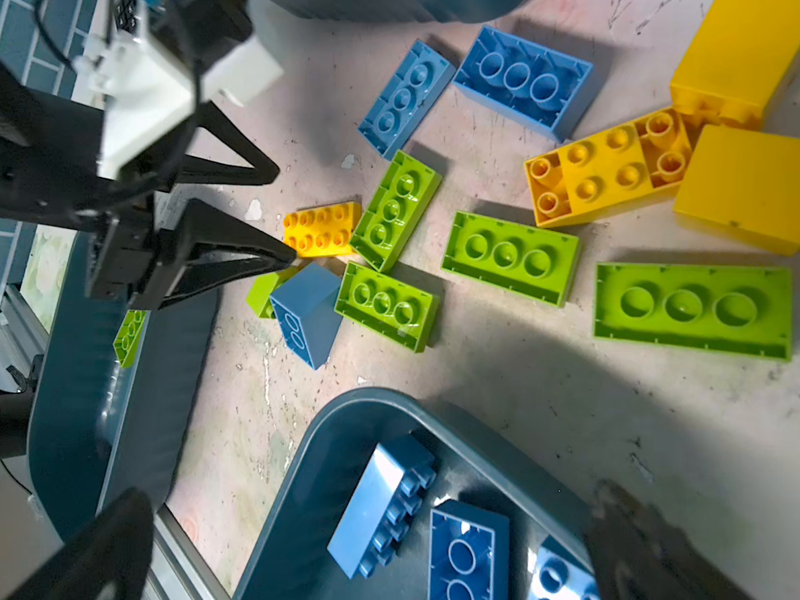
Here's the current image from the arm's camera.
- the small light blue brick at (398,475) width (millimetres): 29
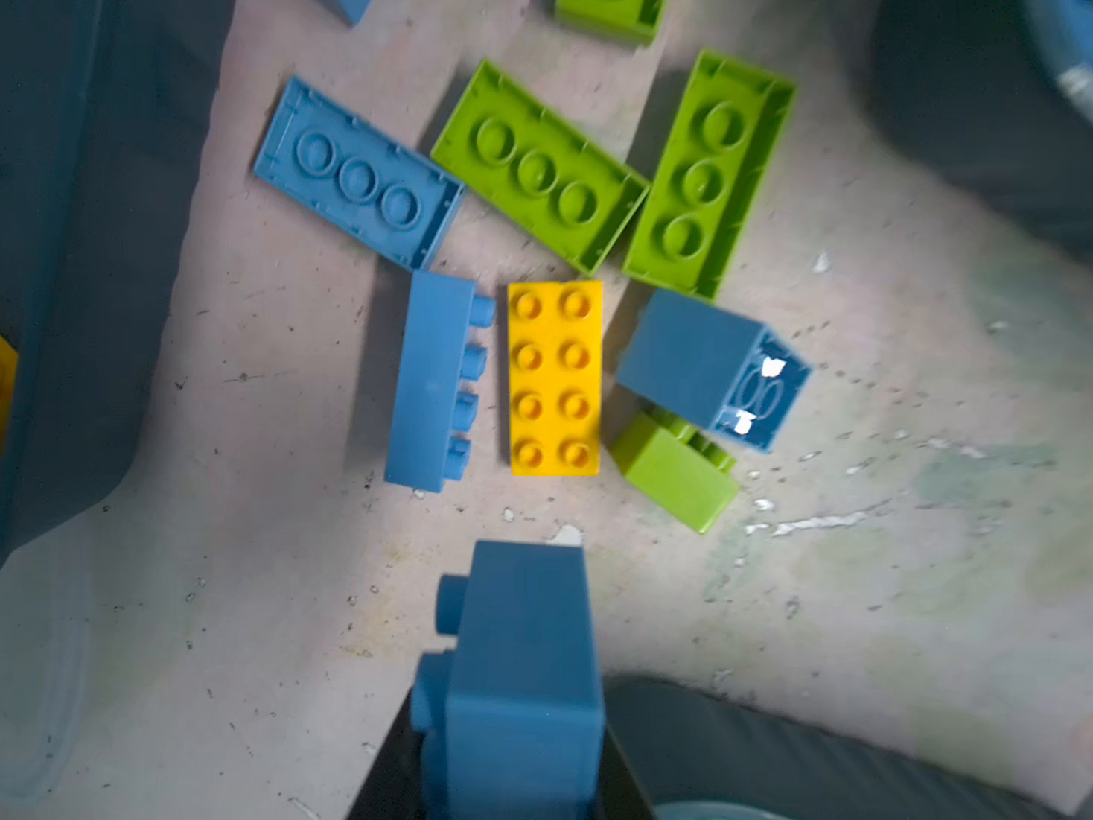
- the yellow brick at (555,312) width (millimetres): 32
